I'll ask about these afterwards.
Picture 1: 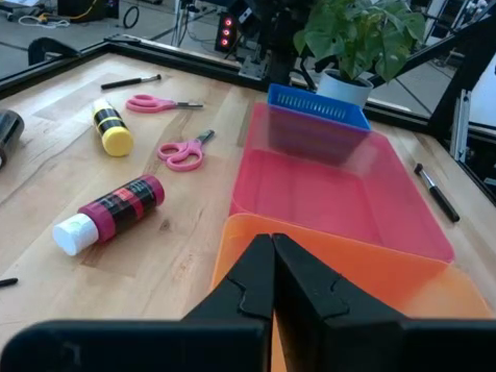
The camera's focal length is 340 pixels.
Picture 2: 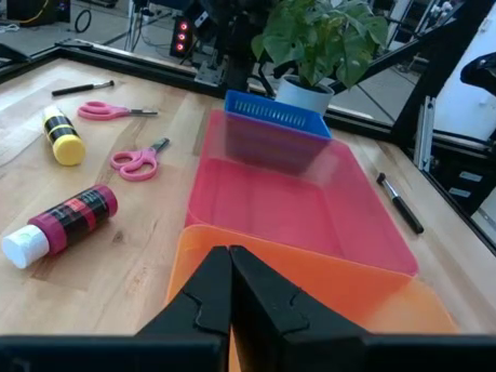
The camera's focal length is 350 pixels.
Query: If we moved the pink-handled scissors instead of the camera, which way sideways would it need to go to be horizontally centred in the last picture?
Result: Right.
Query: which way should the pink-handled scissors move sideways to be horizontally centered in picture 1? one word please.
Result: Right.
